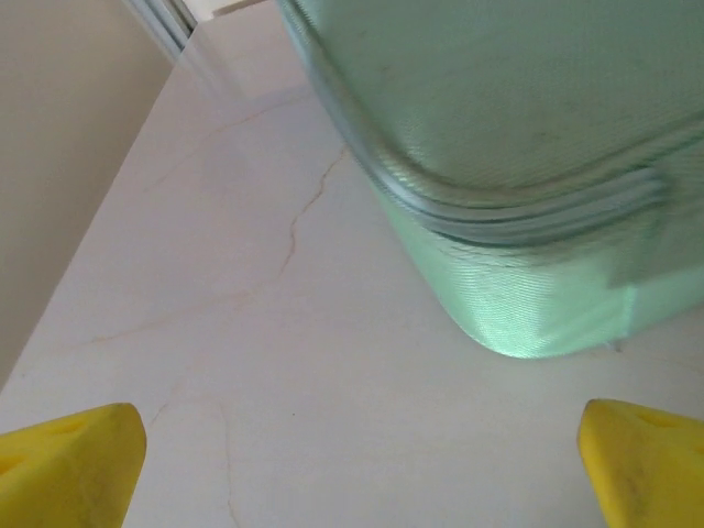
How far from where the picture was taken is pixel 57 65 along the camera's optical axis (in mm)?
366

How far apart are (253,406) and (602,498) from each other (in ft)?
0.481

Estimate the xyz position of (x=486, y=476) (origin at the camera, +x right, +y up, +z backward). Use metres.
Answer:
(0.046, -0.074, -0.148)

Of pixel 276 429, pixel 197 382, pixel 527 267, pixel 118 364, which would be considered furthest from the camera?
pixel 118 364

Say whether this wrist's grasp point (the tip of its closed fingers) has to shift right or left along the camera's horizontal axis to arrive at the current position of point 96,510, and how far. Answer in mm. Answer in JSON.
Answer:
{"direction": "left", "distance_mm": 49}

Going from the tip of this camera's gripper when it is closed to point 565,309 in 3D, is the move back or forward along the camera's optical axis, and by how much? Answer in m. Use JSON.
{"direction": "forward", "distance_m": 0.039}

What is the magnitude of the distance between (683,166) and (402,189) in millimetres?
61

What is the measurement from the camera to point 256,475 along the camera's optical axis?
0.178m

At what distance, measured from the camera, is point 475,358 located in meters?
0.171

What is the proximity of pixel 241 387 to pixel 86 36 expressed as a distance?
1.252 ft

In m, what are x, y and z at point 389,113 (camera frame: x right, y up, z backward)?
(0.011, 0.043, -0.125)

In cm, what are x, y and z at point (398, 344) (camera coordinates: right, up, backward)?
(2.0, -3.5, -18.6)

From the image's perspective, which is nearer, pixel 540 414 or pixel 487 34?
pixel 487 34

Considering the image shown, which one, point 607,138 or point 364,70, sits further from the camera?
point 364,70

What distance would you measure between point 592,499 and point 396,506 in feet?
0.210

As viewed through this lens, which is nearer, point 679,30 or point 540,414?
point 679,30

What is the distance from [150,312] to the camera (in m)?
0.253

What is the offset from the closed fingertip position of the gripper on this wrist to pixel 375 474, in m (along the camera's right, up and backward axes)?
(0.007, -0.045, -0.068)

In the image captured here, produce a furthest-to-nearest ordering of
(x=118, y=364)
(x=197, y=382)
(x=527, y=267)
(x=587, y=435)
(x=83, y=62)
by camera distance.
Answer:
1. (x=83, y=62)
2. (x=118, y=364)
3. (x=197, y=382)
4. (x=527, y=267)
5. (x=587, y=435)

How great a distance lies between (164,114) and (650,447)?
1.351 feet

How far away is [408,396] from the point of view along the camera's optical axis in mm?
173

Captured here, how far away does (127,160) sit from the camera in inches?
14.23

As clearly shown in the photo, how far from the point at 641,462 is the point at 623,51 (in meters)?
0.096

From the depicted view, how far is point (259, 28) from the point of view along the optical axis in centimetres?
40.5

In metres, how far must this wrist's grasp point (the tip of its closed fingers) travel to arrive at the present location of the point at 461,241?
0.051

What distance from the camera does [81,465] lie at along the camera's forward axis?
75mm

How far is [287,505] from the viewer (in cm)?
16.8
